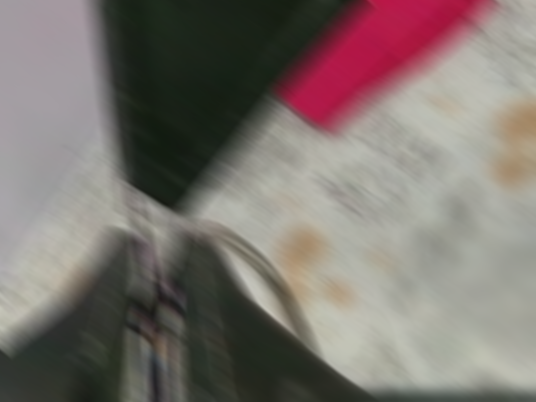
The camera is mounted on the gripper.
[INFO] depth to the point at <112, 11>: 11 cm
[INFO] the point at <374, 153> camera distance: 61 cm
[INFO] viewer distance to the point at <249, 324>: 10 cm
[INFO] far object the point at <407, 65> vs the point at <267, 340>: the point at <407, 65>
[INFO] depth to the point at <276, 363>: 9 cm
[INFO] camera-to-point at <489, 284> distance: 49 cm
